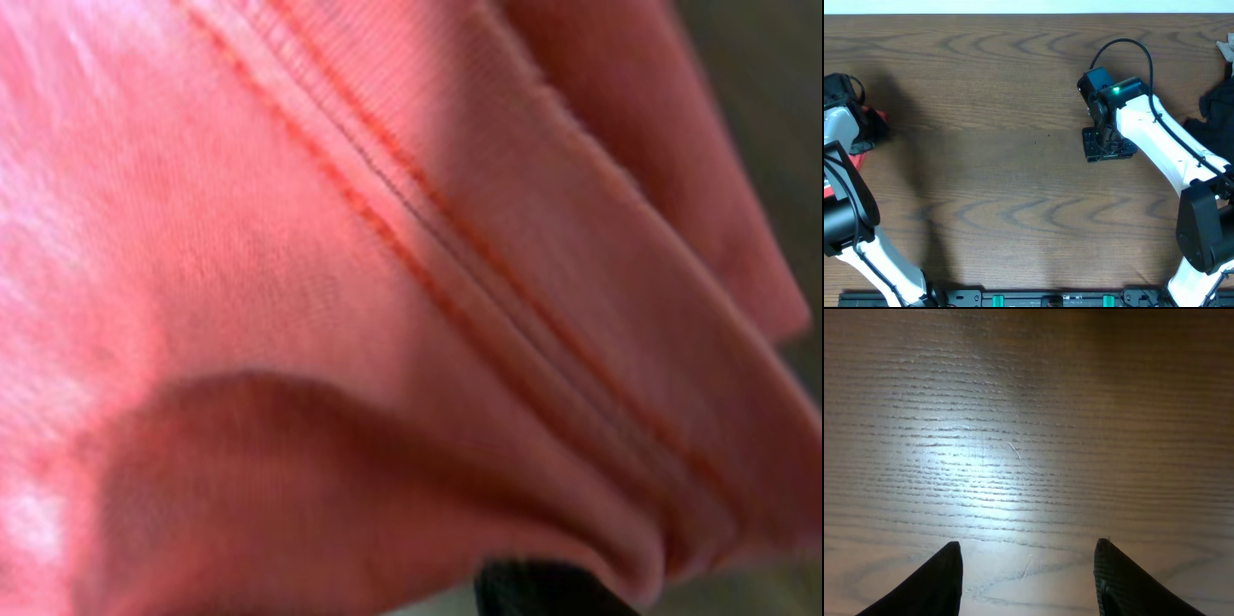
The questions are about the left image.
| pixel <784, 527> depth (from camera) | 11 centimeters |
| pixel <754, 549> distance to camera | 11 centimeters |
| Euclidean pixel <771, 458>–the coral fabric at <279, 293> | 10 centimeters |
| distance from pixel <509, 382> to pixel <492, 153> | 4 centimeters |
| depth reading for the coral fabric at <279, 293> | 10 centimeters |
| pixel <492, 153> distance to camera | 10 centimeters |
